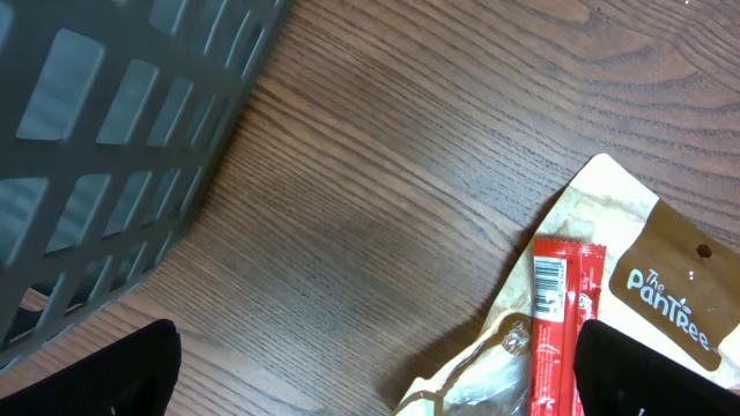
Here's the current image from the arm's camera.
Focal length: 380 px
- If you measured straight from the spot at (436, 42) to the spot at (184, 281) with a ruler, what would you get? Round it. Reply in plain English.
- The real-world distance between the spot at (436, 42) and the spot at (184, 281) is approximately 21 cm.
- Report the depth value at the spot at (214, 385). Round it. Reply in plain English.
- The distance from the camera to the spot at (214, 385) is 25 cm.
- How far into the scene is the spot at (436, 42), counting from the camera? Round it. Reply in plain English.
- From the viewpoint of this photo, the spot at (436, 42) is 21 cm away.
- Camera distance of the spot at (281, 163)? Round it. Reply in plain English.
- Measured from the camera, the spot at (281, 163) is 23 cm away.
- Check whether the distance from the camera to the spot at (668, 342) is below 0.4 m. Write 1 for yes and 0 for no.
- 1
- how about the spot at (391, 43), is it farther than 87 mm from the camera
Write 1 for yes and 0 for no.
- 1
